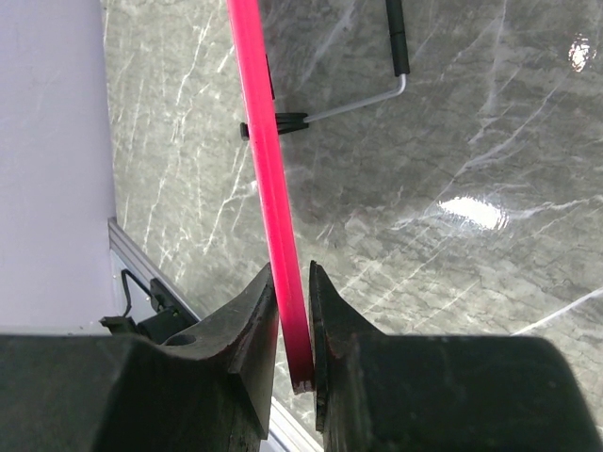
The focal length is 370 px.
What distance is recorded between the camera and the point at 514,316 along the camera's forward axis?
0.252 metres

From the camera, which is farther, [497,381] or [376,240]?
[376,240]

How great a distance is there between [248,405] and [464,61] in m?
0.240

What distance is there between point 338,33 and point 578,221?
21.5 centimetres

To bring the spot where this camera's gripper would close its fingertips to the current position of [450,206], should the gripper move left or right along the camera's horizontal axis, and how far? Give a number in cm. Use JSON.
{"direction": "right", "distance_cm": 10.7}

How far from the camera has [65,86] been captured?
1.950ft

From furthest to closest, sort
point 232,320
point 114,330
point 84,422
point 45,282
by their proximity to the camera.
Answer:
point 45,282
point 114,330
point 232,320
point 84,422

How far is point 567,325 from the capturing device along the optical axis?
23.1 cm

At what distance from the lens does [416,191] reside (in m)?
0.278

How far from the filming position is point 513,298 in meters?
0.249

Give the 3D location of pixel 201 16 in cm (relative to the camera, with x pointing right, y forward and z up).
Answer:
(-11.7, 39.9, 22.6)

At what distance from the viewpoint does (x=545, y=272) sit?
0.232 m

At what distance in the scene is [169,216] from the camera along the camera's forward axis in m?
0.573

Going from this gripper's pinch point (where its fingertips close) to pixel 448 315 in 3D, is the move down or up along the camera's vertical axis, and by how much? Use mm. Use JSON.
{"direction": "down", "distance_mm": 53}

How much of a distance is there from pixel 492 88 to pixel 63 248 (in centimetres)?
79.3

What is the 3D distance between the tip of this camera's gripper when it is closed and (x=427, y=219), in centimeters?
16.2

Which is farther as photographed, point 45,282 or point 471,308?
point 45,282

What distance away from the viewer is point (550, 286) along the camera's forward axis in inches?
9.13

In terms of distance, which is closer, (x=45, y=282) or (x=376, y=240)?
(x=376, y=240)

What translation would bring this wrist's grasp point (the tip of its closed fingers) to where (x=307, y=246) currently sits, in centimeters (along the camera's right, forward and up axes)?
(0.4, 22.7, -0.4)

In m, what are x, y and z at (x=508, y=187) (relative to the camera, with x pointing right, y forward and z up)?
(0.127, 0.235, 0.023)

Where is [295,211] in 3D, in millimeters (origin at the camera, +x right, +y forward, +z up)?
(-14, 376, 13)

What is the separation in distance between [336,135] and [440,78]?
9.7 cm

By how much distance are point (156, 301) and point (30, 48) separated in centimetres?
44.2

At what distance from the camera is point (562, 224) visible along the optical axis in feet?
0.719

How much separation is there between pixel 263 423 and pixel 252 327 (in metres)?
0.028

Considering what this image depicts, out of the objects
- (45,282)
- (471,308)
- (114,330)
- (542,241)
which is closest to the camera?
(542,241)
